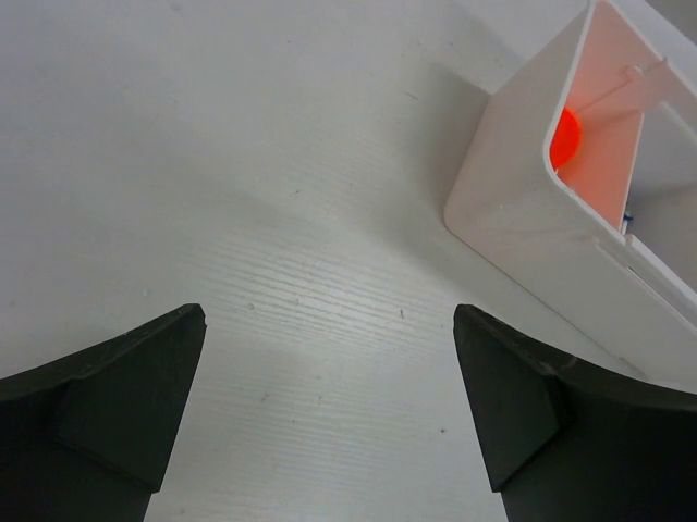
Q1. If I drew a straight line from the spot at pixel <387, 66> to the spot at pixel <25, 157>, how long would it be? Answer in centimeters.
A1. ~21.1 centimeters

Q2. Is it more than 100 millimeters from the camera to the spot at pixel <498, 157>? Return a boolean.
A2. true

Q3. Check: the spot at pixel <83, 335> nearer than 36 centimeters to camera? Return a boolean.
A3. true

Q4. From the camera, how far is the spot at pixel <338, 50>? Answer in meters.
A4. 0.267 meters from the camera.

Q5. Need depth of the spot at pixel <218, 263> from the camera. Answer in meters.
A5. 0.211 meters, roughly.

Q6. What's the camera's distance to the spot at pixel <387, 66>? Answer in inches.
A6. Looks like 11.1 inches.

